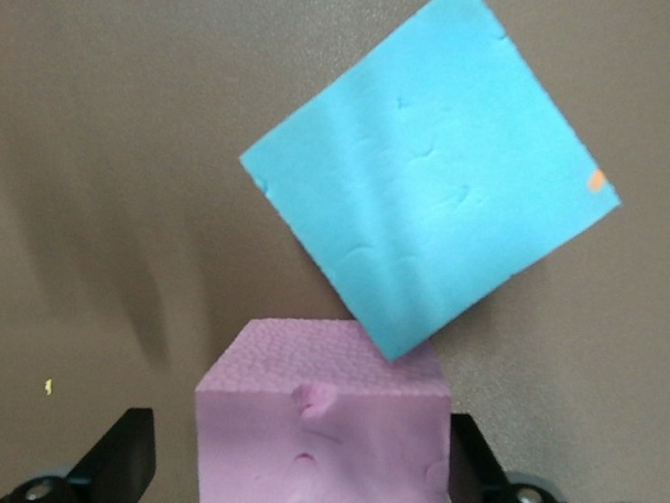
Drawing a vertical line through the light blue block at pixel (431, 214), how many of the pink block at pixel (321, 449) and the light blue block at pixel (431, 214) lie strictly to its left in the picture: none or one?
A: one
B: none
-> A: one
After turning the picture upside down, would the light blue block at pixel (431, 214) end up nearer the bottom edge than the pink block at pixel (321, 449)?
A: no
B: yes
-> B: yes
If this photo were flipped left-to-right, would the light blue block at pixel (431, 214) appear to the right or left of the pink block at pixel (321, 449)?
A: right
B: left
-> B: left
